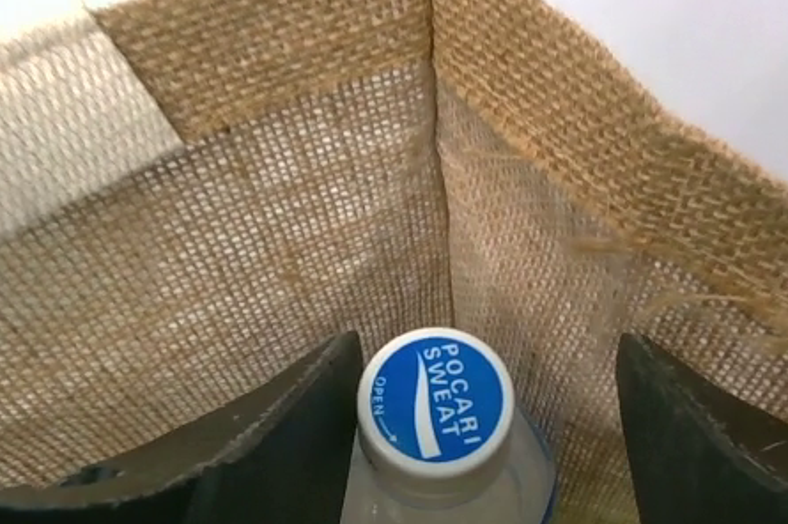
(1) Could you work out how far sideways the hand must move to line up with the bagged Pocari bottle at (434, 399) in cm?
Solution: Left by 0.9 cm
